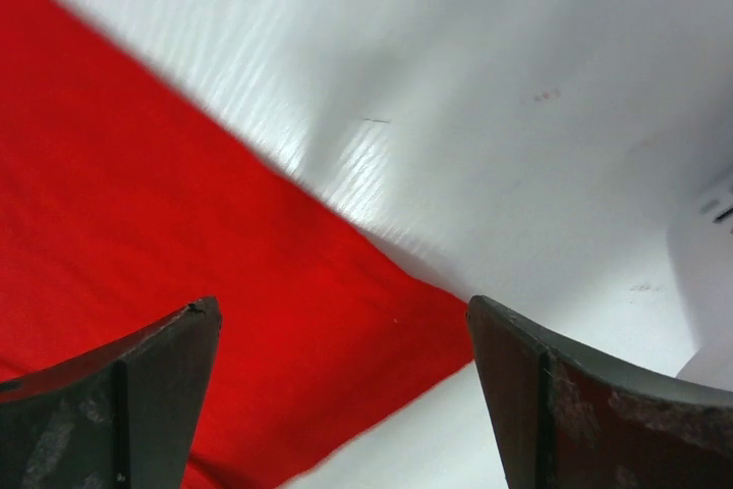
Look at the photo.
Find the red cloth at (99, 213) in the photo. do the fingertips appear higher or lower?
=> lower
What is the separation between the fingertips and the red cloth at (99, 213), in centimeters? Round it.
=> 14
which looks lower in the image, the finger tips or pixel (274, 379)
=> pixel (274, 379)
